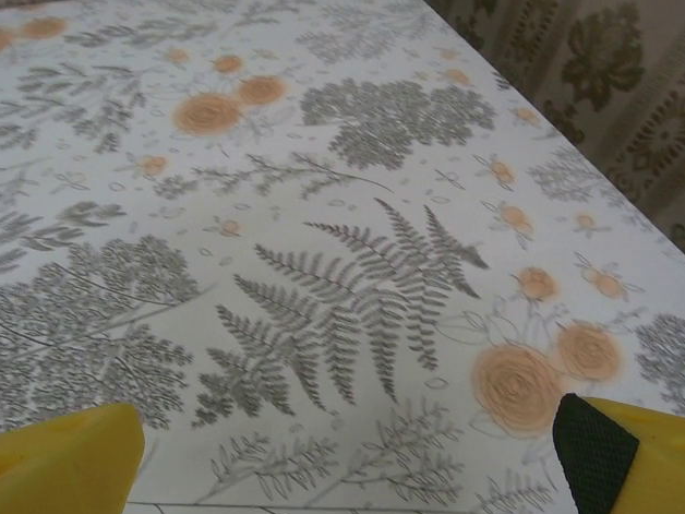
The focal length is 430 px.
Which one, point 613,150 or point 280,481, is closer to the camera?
point 280,481

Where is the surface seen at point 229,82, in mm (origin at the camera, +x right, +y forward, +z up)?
(-77, 292, 120)

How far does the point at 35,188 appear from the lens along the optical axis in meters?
0.231

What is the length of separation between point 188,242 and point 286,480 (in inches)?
4.85

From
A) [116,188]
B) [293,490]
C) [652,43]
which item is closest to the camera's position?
[293,490]

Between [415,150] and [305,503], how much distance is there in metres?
0.202

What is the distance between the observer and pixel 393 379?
185 mm

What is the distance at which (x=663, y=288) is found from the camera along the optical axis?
22.0cm

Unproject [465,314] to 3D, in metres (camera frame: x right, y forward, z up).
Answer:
(0.059, 0.205, -0.028)

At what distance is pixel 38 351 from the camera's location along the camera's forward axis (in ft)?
0.600

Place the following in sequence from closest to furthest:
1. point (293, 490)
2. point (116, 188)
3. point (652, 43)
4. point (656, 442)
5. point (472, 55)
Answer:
point (656, 442) < point (293, 490) < point (116, 188) < point (652, 43) < point (472, 55)

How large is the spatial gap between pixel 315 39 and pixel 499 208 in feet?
0.647

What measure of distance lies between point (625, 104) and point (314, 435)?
297 mm

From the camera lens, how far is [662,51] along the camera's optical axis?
258 mm

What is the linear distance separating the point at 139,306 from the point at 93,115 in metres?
0.144

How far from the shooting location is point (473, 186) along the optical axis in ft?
0.829

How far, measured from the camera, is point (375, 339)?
19.5 cm

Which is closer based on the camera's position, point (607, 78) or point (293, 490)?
point (293, 490)

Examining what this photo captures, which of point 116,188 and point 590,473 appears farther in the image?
point 116,188

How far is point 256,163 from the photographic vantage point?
25.2 cm

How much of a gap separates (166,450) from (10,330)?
0.092 meters

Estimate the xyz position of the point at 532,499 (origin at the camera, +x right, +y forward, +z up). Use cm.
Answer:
(7.4, 16.2, -9.4)

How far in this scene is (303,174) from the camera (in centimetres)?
25.0
